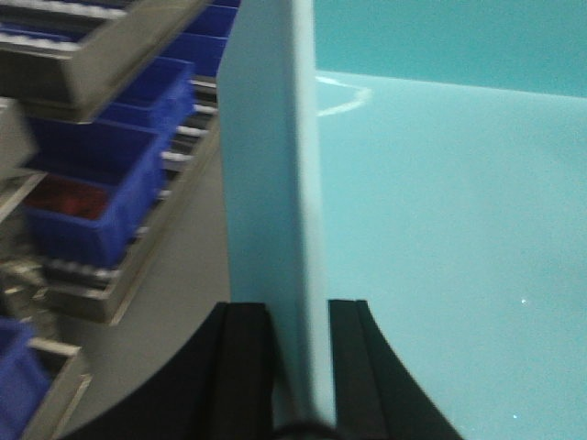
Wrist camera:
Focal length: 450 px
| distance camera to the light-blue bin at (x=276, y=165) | 0.112 meters |
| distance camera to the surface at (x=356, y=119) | 0.242 meters |
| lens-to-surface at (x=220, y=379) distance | 0.087 meters |
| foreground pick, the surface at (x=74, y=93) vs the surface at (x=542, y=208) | the surface at (x=542, y=208) |
